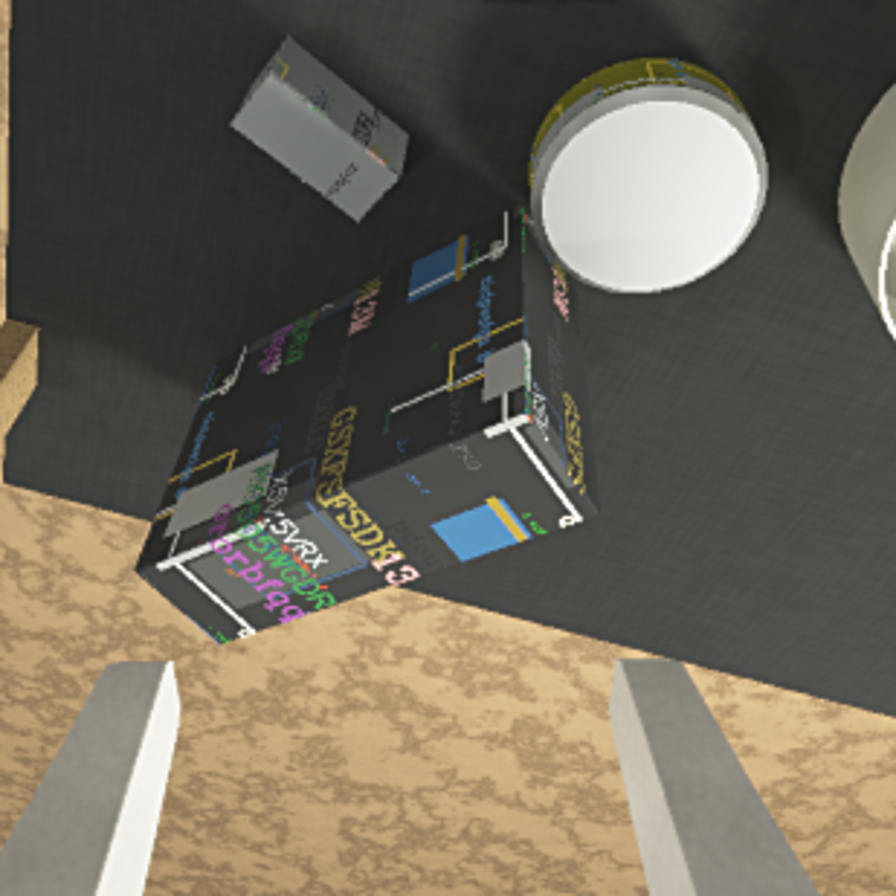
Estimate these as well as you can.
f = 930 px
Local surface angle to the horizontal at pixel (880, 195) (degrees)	90 degrees
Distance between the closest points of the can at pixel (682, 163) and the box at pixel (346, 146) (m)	0.05 m
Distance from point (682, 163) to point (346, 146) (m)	0.12 m
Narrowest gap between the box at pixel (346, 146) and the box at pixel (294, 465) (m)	0.04 m
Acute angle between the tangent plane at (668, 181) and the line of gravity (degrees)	90 degrees
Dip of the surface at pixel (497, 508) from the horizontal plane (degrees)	0 degrees
